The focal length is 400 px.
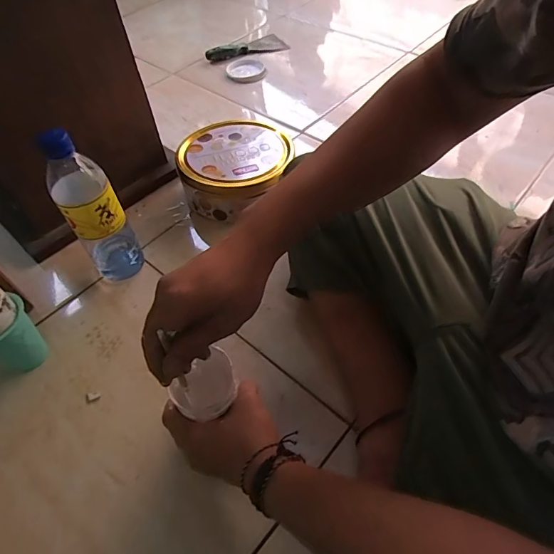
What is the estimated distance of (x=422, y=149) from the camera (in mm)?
325

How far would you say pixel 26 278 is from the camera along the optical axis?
60.1 cm

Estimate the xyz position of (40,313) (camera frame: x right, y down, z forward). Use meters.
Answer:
(-0.333, 0.052, 0.568)

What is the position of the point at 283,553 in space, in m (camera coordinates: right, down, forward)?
(0.006, 0.256, 0.372)

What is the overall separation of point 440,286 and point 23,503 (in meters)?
0.468

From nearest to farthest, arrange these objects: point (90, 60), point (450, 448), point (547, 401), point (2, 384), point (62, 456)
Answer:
point (547, 401)
point (450, 448)
point (62, 456)
point (2, 384)
point (90, 60)

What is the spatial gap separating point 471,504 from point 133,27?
51.49 inches

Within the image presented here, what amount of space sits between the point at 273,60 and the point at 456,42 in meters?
0.753

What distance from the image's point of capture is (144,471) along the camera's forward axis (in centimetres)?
42.6

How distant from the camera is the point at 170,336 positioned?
297mm

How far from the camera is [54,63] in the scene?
1.776 feet

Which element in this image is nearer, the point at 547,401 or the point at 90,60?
the point at 547,401

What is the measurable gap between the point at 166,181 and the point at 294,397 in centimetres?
44.2

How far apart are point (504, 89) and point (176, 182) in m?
0.540

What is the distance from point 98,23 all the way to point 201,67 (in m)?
0.461

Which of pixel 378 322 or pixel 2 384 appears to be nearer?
pixel 378 322

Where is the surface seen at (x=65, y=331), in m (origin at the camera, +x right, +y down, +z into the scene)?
(-0.283, 0.073, 0.538)

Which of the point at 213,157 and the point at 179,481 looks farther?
the point at 213,157

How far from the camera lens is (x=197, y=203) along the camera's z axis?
2.095 feet

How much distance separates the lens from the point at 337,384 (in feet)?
1.552

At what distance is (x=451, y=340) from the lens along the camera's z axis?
0.330 meters

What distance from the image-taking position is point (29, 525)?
0.399 metres

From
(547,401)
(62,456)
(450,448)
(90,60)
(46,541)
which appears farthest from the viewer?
(90,60)
